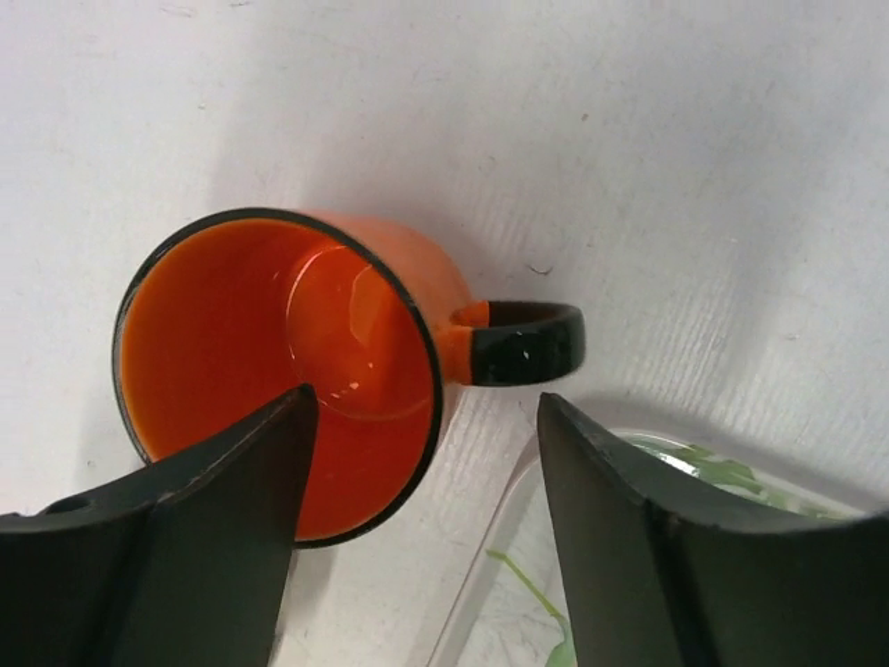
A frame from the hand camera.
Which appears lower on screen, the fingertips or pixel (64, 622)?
In the picture, pixel (64, 622) appears lower than the fingertips.

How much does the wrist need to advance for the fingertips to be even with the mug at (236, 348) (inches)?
About 1.1 inches, forward only.

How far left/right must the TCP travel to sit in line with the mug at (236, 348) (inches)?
Maybe 2.5 inches to the left.

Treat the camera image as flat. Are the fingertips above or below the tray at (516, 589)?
In the camera image, the fingertips are above the tray at (516, 589).

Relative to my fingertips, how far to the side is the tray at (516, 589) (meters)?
My estimate is 0.036 meters to the right.

